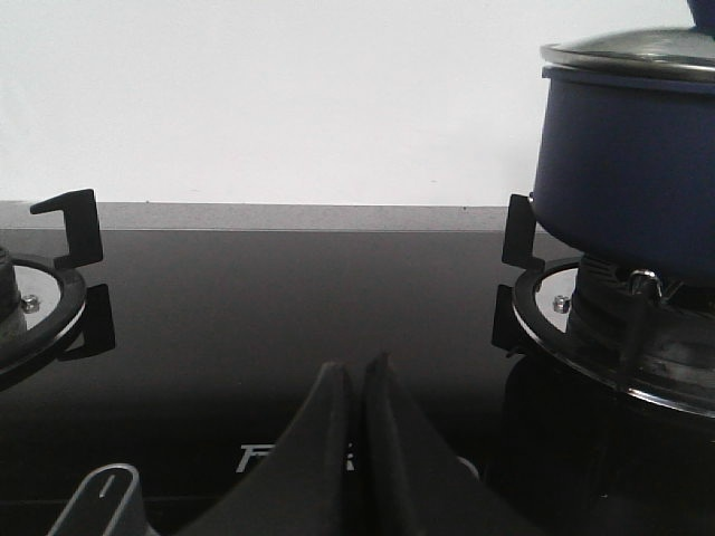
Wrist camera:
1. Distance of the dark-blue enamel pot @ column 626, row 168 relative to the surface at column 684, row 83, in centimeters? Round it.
4 centimeters.
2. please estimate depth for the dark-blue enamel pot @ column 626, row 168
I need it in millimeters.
248 millimeters.
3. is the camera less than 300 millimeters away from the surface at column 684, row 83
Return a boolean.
True
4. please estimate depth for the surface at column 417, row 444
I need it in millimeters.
82 millimeters.
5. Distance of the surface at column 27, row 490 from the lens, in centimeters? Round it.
21 centimeters.
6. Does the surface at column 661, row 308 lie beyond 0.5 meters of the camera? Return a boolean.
False
